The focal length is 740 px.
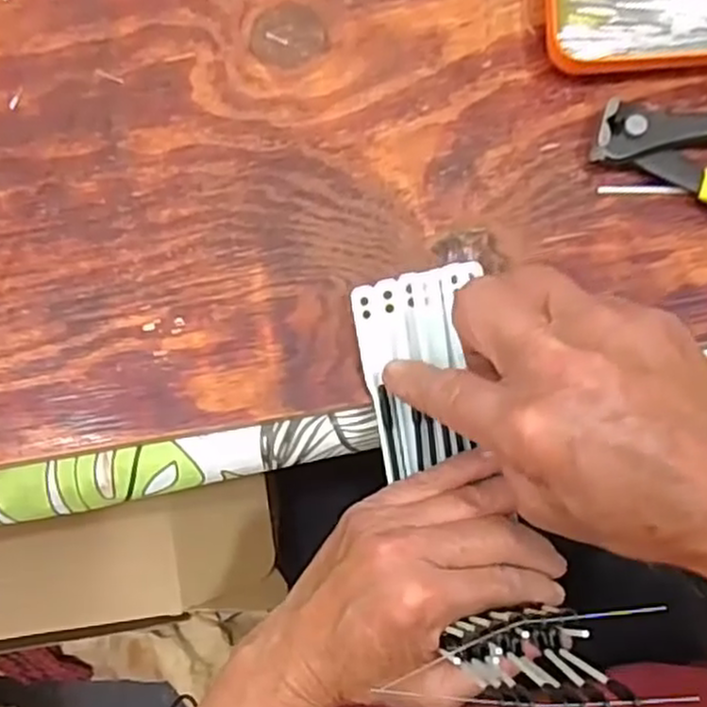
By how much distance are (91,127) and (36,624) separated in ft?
0.954

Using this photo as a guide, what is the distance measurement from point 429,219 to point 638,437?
0.156 m

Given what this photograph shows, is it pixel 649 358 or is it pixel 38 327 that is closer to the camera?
pixel 649 358

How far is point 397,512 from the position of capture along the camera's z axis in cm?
32.3

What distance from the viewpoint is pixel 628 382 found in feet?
0.854

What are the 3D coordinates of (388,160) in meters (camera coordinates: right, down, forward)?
(0.014, -0.086, 0.376)

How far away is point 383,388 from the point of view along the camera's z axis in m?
0.341

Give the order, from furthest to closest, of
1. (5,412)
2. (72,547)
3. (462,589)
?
(72,547)
(5,412)
(462,589)

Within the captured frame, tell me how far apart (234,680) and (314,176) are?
24.4 centimetres

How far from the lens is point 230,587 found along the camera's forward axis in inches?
18.55

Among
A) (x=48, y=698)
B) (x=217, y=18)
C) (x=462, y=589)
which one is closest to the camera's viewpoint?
(x=462, y=589)

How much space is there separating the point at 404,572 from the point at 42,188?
0.253 metres

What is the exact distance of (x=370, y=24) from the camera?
39.3 cm

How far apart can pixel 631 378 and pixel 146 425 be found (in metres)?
0.208

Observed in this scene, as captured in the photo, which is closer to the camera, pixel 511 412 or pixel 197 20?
pixel 511 412

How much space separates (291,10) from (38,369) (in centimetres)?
21.2

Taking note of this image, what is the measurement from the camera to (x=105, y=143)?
37.3cm

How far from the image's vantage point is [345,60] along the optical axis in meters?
0.388

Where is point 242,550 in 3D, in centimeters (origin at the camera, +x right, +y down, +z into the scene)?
(-7.7, 13.6, 48.6)

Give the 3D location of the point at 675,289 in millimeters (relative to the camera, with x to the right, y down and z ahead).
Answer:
(143, -24, 365)

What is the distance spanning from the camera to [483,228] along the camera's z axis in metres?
0.369

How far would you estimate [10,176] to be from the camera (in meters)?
0.367

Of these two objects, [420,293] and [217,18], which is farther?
[217,18]
